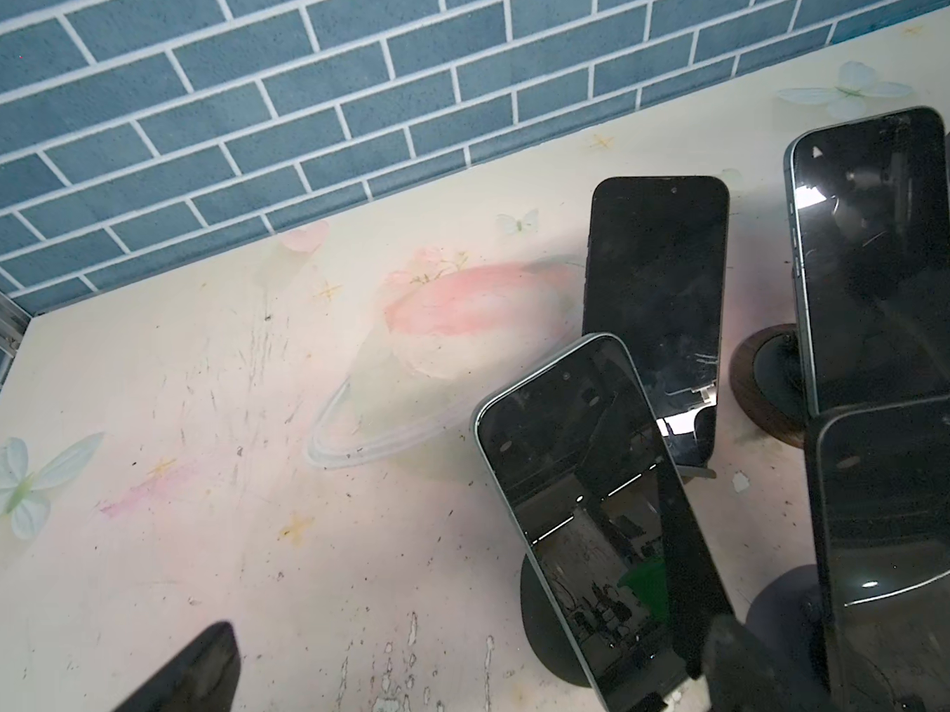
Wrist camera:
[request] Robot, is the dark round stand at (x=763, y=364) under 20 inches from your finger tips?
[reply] Yes
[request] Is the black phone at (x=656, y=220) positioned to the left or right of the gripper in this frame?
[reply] Right for the black phone at (x=656, y=220).
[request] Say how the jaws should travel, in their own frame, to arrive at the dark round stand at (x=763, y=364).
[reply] You'd move 8 inches right, 2 inches down and 9 inches forward.
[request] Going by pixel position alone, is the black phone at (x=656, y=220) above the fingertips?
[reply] Yes.
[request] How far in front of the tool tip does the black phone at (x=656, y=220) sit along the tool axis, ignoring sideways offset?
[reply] About 8 inches, forward only.
